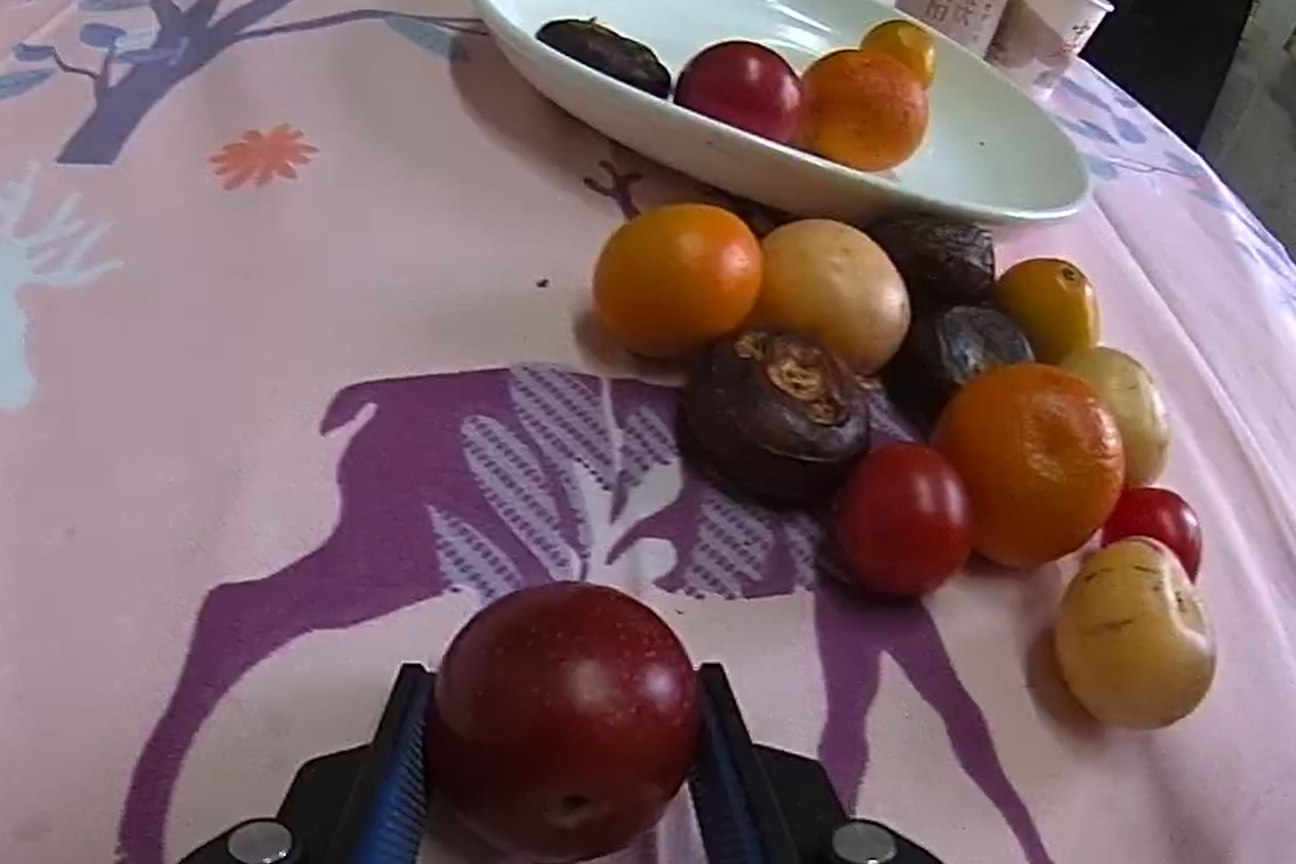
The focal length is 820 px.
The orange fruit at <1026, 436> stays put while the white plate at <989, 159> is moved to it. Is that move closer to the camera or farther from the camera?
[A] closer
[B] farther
[A] closer
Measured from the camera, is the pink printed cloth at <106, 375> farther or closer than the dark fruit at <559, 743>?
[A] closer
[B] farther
[B] farther
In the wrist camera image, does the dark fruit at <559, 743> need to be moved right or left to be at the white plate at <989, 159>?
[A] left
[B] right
[B] right
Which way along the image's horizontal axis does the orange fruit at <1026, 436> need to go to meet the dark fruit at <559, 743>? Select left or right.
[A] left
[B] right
[A] left
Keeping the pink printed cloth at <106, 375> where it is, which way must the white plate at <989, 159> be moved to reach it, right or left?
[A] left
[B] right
[A] left
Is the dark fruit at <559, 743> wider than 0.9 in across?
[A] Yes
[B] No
[A] Yes
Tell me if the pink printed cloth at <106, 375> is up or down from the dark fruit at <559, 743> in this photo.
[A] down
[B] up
[B] up
